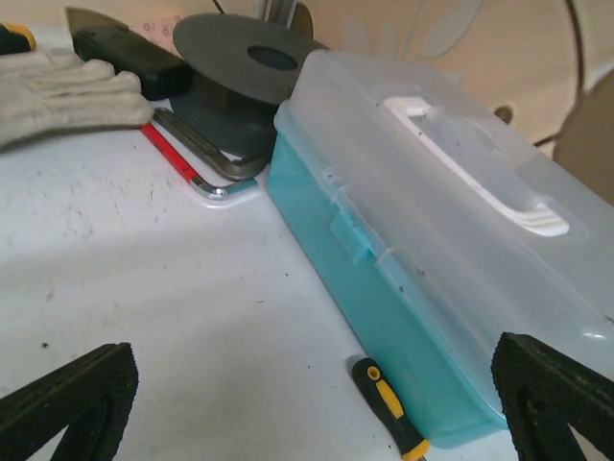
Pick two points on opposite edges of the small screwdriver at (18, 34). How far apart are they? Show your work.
True span ≈ 2.6 cm
Opposite edges: (18, 24), (18, 52)
Apparent span = 52 − 24 = 28 px
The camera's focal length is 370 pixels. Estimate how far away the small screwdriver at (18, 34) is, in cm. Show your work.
Depth = focal length × true span ÷ apparent span = 370 × 2.6 ÷ 28 = 34.4 cm
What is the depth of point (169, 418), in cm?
19.4
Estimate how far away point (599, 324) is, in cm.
15.1
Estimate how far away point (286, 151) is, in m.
0.291
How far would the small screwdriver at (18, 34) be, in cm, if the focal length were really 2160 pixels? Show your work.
Depth = focal length × true span ÷ apparent span = 2160 × 2.6 ÷ 28 = 200.6 cm
